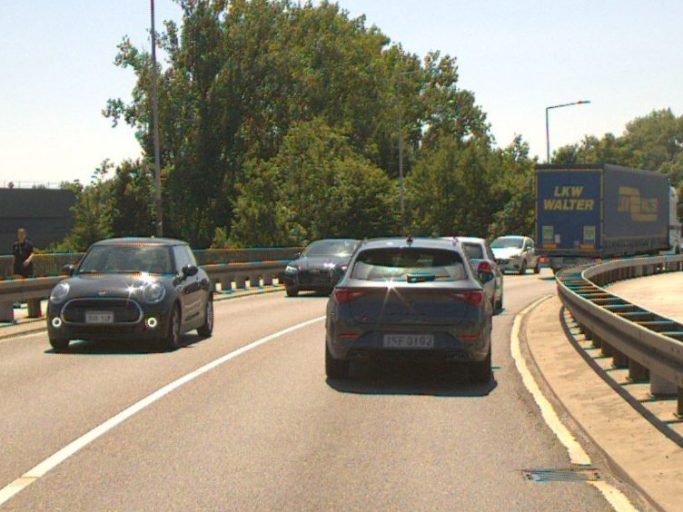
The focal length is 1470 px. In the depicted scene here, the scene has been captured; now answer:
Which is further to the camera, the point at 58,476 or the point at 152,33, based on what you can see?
the point at 152,33

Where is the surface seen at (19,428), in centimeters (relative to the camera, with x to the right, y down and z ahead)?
(-254, 130, 1157)

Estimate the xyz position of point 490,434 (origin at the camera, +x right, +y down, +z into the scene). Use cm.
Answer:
(113, 129, 1117)

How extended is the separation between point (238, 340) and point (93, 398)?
22.4 feet

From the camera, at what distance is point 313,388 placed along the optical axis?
14.3m

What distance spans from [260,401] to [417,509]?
5.21 metres

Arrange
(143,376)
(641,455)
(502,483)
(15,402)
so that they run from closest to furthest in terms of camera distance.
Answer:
1. (502,483)
2. (641,455)
3. (15,402)
4. (143,376)

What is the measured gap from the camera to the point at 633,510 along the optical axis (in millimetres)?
8074

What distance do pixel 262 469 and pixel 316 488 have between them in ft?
2.34

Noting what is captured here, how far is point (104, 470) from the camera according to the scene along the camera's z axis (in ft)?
31.3

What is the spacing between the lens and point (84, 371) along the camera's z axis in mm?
16242

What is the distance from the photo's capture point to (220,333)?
22386 millimetres

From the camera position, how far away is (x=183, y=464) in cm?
983

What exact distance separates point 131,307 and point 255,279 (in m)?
21.5

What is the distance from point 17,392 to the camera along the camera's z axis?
46.8ft

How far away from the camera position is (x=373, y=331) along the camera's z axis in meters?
14.2

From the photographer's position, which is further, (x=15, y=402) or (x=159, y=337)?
(x=159, y=337)

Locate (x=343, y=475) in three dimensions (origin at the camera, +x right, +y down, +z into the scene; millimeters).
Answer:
(12, 1312, 9221)

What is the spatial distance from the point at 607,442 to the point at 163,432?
11.1 ft

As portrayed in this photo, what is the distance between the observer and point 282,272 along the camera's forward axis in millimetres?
43438

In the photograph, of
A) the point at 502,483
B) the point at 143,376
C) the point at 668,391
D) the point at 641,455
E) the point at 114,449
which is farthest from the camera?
the point at 143,376

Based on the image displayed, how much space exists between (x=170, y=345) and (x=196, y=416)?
24.5ft

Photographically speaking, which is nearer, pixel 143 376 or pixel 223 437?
pixel 223 437
